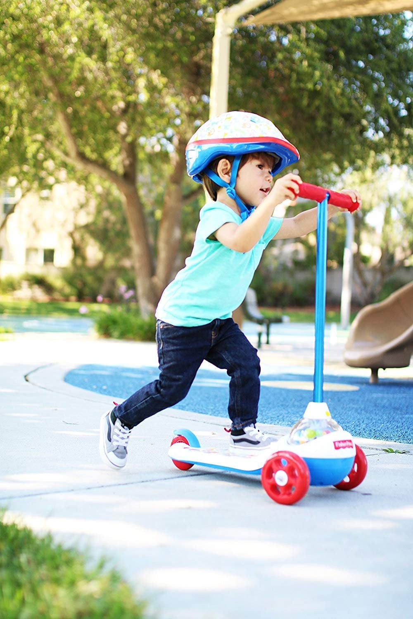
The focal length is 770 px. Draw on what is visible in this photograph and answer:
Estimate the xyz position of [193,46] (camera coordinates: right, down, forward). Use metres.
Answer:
(-0.19, -3.90, 11.34)

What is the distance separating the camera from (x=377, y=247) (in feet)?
114

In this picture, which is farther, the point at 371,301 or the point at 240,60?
the point at 371,301

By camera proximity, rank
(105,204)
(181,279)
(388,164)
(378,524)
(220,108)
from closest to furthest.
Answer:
(378,524) < (181,279) < (220,108) < (388,164) < (105,204)

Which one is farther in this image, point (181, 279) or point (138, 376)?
point (138, 376)

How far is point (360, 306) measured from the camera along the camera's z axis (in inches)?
1324

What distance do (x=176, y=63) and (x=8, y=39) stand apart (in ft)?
7.92

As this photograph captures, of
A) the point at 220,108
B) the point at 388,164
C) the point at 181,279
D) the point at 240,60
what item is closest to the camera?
the point at 181,279

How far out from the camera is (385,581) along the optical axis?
213cm

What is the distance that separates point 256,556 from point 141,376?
559cm

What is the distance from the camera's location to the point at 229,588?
6.68 feet

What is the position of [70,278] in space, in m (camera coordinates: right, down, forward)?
(-5.88, -1.33, 33.12)

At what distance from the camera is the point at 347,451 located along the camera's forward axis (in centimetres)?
301

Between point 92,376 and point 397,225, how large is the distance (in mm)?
25612

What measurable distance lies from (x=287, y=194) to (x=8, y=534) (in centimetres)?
158

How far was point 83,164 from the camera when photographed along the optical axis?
1324 centimetres

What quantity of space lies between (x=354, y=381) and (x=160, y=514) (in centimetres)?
569

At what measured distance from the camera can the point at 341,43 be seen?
11.1 meters

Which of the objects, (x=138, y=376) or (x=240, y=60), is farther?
(x=240, y=60)

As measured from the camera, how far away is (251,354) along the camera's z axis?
3420 millimetres

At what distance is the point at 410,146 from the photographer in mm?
12422

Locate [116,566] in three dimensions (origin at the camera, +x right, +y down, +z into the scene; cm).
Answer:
(-25, 70, 209)

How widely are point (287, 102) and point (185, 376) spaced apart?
942 centimetres
